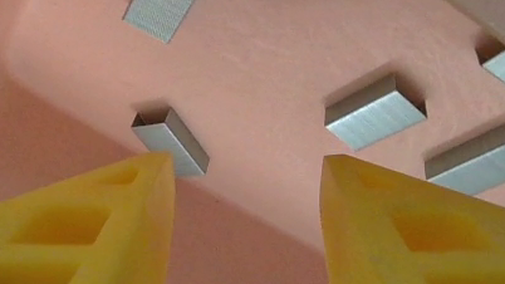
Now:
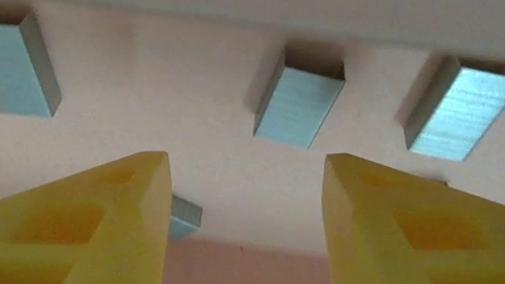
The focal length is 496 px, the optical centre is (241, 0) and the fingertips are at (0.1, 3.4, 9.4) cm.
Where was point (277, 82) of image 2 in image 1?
[377, 98]
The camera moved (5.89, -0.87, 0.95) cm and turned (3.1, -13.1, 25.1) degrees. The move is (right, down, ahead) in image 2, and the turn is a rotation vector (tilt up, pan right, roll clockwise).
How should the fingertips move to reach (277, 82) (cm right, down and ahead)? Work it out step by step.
Same point in image 1: (377, 98)
Lens distortion: small
With the camera's turn undone = (377, 98) rotated by (-3.1, 13.1, -25.1) degrees = (548, 36)
Parallax in x = 548 − 277 = 271 px
Pixels from centre = 548 − 241 = 307 px
Depth = (focal length × move right − pixels from centre × move ahead) / parallax = (496 × 5.89 − 307 × 0.95) / 271 = (2921.44 − 291.65) / 271 = 2629.79 / 271 = 9.7 cm
Right of the camera = (x − centre x) × depth / focal length = (277 − 241) × 9.7 / 496 = 0.7 cm
Down from the camera = (y − centre y) × depth / focal length = (82 − 0) × 9.7 / 496 = 1.6 cm
Offset = (right, down, depth) − fingertips = (0.7, 1.6, 9.7) − (0.1, 3.4, 9.4) = (0.6, -1.8, 0.3) cm
Between the fingers? maybe
